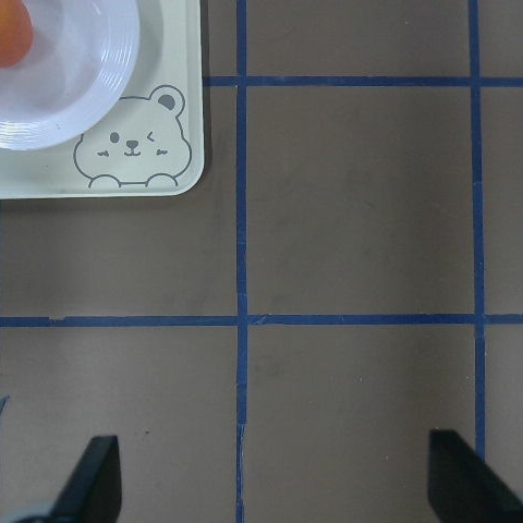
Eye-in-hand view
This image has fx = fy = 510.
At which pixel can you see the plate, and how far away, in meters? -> column 85, row 82, 0.502 m
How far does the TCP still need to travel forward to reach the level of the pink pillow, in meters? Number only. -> no pink pillow visible
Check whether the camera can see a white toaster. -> no
